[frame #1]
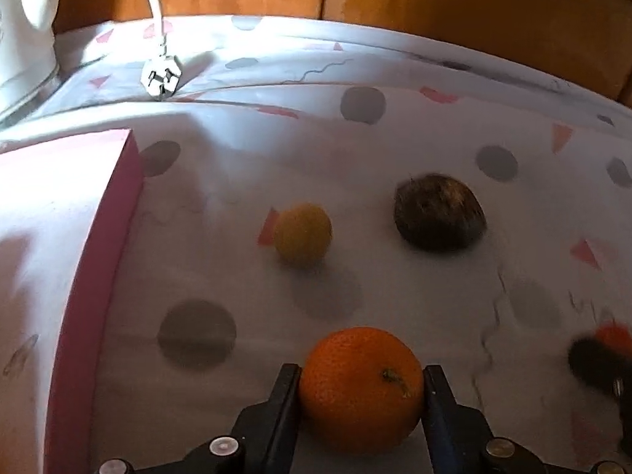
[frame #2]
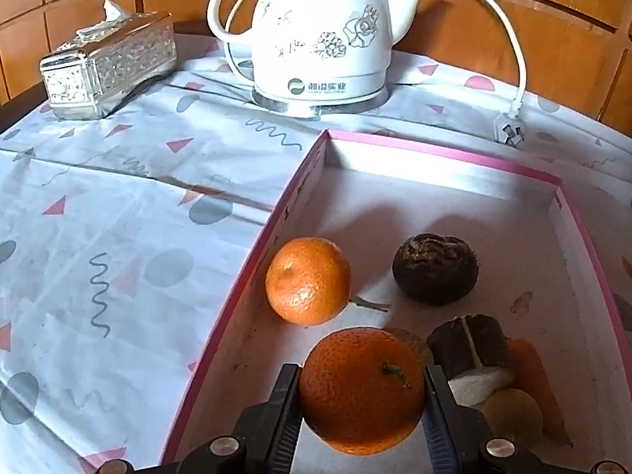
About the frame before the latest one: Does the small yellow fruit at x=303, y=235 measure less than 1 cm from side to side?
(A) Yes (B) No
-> (B) No
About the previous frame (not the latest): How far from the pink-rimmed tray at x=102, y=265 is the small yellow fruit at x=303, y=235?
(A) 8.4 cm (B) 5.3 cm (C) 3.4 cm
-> (A) 8.4 cm
